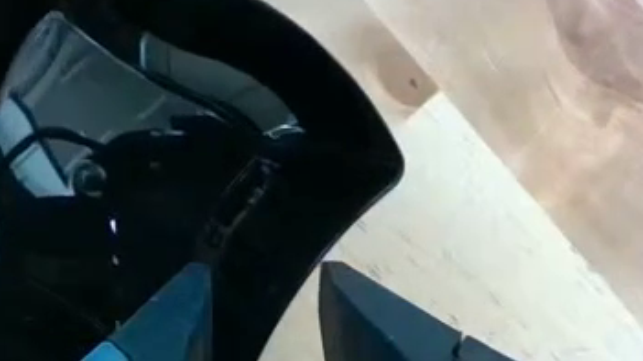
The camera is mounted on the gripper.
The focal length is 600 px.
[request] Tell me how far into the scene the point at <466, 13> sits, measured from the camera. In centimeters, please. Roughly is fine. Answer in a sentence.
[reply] Seen from the camera, the point at <466, 13> lies at a depth of 13 cm.
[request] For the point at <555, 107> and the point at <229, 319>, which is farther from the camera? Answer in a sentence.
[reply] Between the point at <229, 319> and the point at <555, 107>, the one that lies farther from the camera is the point at <555, 107>.
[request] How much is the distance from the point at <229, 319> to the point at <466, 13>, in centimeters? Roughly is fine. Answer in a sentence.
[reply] Taking depth into account, the point at <229, 319> and the point at <466, 13> are 8 cm apart.
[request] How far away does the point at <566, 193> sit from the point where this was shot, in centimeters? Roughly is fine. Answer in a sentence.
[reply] From the viewpoint of this photo, the point at <566, 193> is 14 cm away.
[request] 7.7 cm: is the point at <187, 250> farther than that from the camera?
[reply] Yes.
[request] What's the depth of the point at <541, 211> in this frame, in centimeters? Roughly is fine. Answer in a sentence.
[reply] The camera is separated from the point at <541, 211> by 14 cm.
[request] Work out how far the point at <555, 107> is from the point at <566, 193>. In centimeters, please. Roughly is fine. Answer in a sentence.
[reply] The actual distance between the point at <555, 107> and the point at <566, 193> is close to 2 cm.
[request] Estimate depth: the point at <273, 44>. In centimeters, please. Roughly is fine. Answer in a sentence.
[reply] From the lens, the point at <273, 44> is about 11 cm away.
